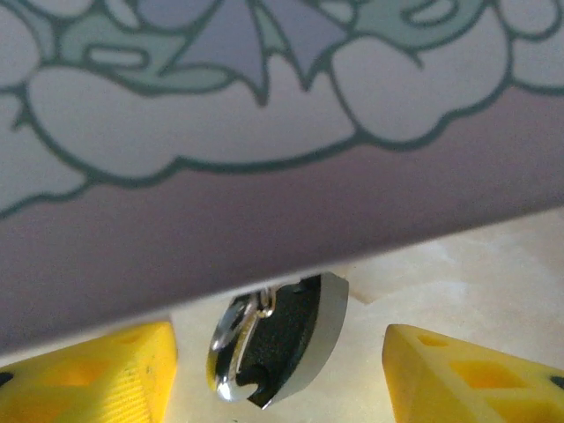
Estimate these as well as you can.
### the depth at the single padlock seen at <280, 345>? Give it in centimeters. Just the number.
7.4

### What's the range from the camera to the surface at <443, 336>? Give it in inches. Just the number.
3.0

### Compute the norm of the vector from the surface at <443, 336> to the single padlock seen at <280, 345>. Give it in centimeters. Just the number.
3.7

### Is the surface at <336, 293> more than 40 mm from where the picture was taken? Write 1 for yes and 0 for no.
1

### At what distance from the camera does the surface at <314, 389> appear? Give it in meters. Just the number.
0.098

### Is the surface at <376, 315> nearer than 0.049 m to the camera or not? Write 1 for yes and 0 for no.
0

